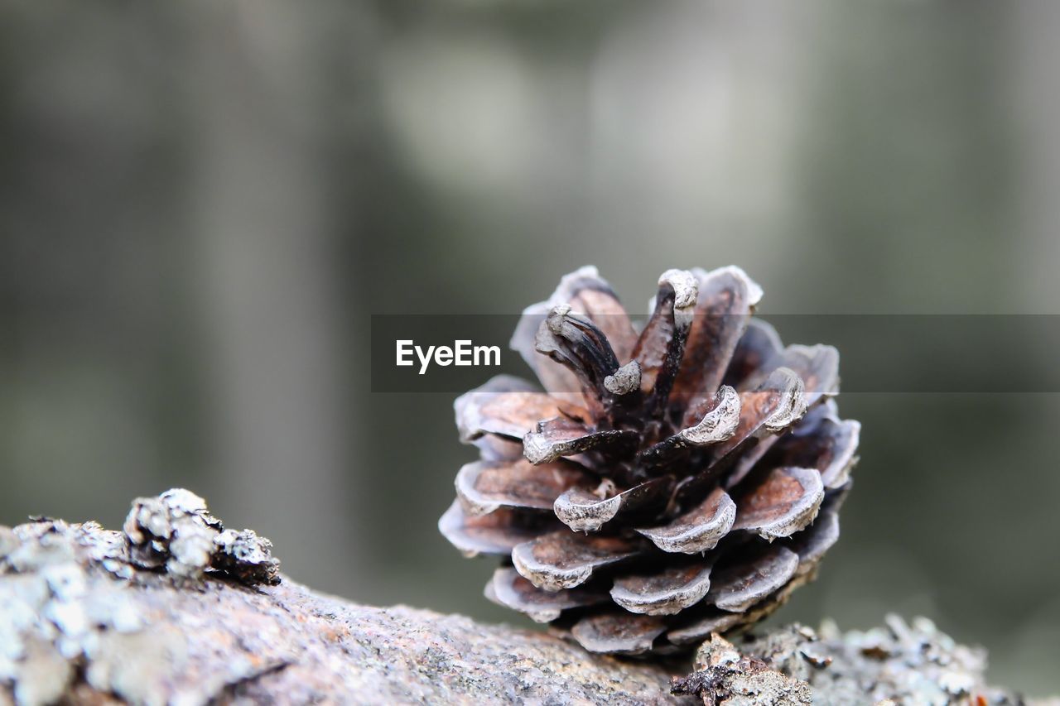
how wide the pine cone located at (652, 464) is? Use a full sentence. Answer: To grasp the pine cone located at (652, 464), the gripper must open about 4.1 centimeters.
